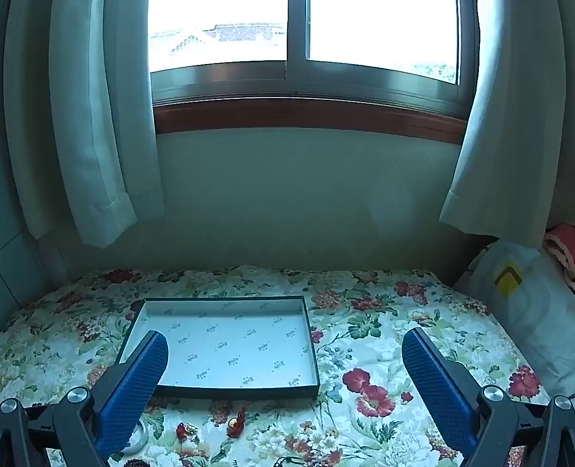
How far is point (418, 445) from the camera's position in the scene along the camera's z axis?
0.30 metres

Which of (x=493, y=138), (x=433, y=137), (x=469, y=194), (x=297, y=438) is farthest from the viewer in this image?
(x=433, y=137)

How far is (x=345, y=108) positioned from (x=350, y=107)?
12 millimetres

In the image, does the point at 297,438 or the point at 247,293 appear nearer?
the point at 297,438

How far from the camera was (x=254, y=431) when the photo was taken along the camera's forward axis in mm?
334

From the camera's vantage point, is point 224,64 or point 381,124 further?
point 224,64

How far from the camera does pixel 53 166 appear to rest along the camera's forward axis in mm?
548

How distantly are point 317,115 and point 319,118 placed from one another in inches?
0.42

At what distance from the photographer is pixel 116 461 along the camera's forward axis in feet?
0.84

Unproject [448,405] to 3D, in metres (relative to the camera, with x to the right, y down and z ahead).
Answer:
(0.055, 0.057, 0.073)

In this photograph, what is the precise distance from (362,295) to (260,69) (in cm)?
65.1

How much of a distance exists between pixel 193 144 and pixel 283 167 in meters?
0.23

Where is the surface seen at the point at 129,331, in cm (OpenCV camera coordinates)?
(-29.4, 17.7, 45.8)

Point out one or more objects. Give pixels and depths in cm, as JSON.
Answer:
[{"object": "floral bedspread", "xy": [375, 315], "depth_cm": 55.8}, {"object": "beaded brooch", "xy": [318, 463], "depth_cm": 27.8}, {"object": "empty shallow box", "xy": [228, 347], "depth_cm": 47.9}]

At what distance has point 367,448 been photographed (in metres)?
0.30

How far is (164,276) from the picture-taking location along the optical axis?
0.70 m

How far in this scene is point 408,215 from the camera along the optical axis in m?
0.76

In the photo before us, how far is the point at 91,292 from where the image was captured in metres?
0.62
